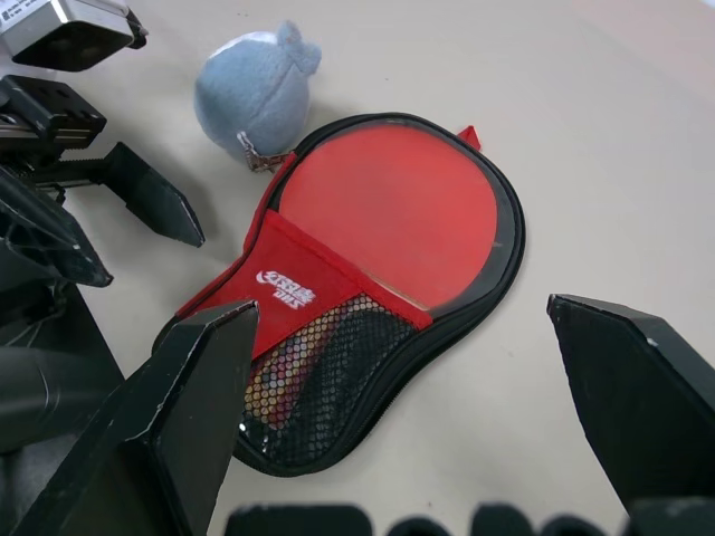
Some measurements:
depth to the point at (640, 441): 0.070 m.
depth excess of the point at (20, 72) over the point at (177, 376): 0.139 m.
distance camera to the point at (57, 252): 0.183 m.
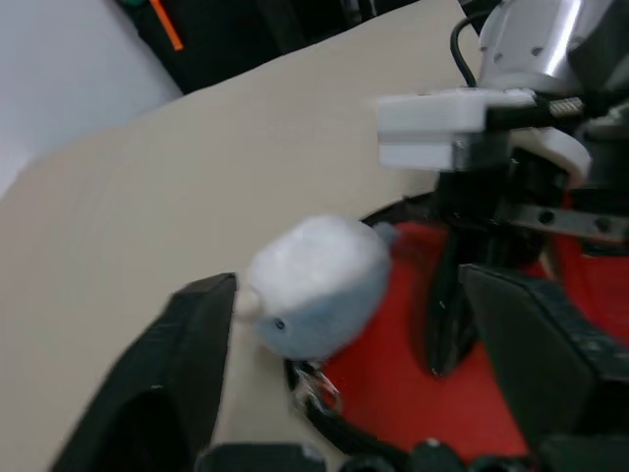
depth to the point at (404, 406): 0.180 m.
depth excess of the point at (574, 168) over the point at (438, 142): 0.029 m.
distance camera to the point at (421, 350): 0.193 m.
